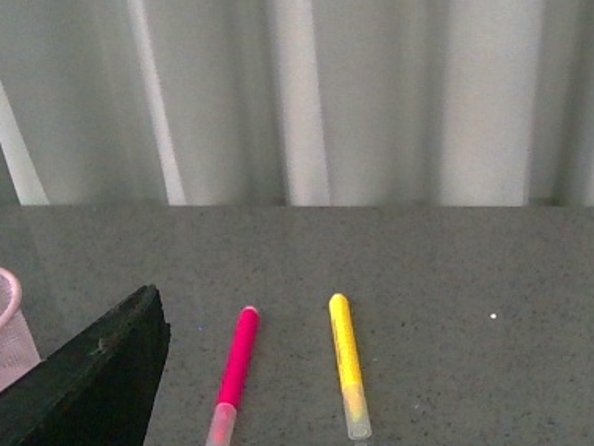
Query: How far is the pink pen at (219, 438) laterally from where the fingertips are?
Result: 3.9 in left
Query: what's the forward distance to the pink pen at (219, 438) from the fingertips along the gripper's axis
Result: ~7.3 in
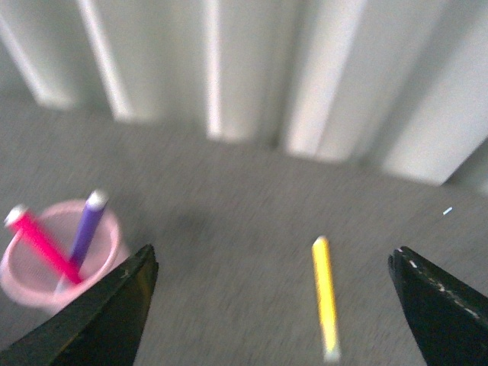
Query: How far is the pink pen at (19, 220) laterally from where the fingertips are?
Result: 6.7 in left
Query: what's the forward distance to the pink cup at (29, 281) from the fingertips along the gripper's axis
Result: ~4.1 in
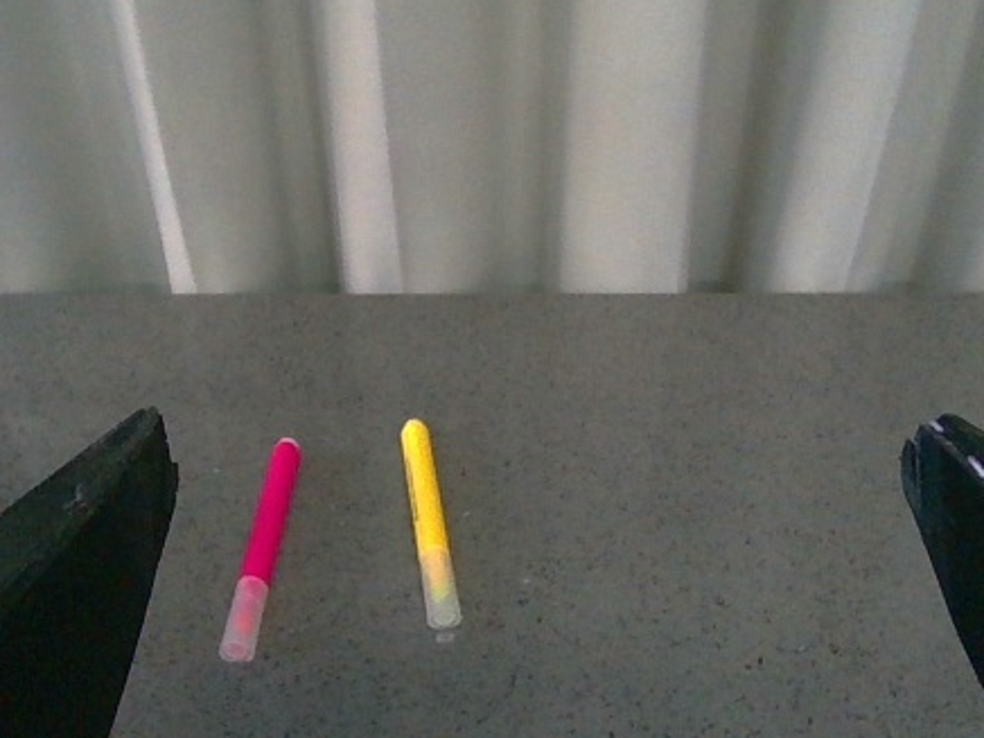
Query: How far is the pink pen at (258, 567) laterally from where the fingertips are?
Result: 4.0 in left
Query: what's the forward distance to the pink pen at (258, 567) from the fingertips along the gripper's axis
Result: ~8.6 in
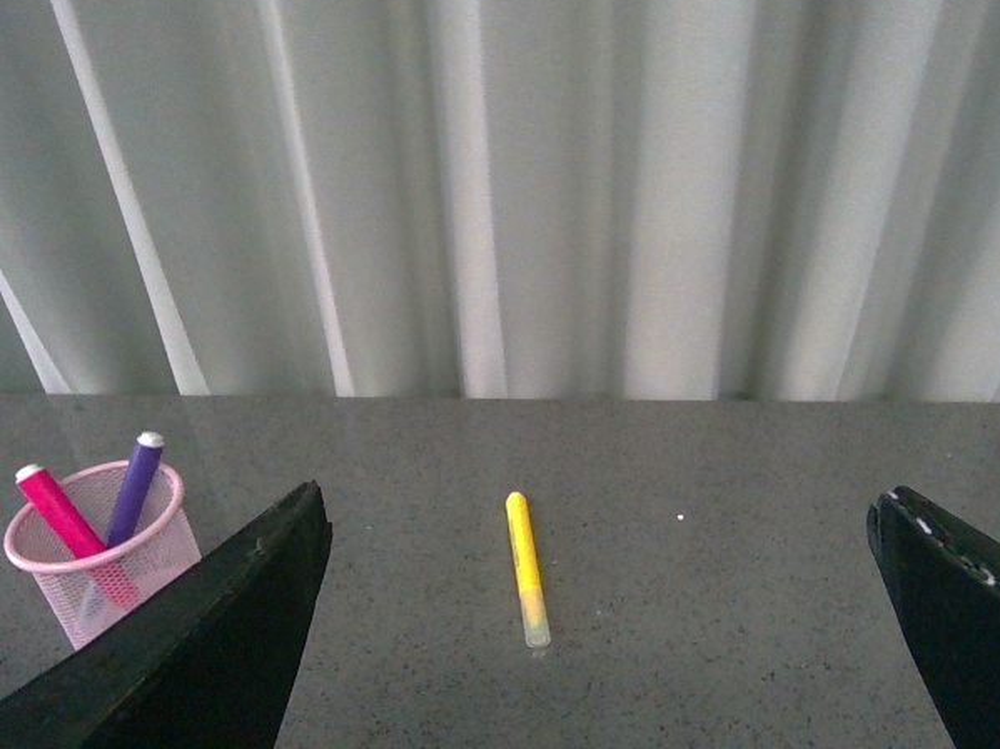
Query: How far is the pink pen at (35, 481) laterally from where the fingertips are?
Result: 11.8 in left
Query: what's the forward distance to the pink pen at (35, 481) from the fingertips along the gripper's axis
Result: ~8.6 in
